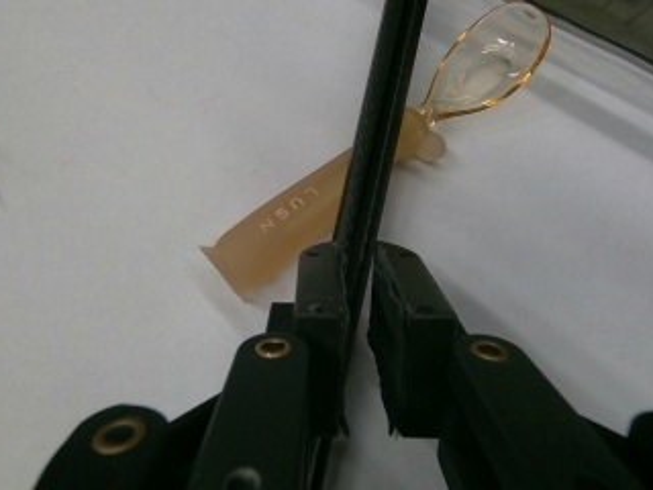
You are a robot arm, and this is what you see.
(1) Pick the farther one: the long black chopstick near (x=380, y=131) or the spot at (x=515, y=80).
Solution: the spot at (x=515, y=80)
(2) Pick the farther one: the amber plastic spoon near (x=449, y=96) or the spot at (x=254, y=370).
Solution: the amber plastic spoon near (x=449, y=96)
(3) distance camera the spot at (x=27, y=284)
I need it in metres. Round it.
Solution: 0.14 m
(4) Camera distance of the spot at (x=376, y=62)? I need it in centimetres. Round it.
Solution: 12 cm
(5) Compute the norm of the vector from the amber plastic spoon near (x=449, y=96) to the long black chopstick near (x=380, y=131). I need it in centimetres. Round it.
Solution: 5 cm
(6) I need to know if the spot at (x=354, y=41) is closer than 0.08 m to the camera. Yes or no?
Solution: no
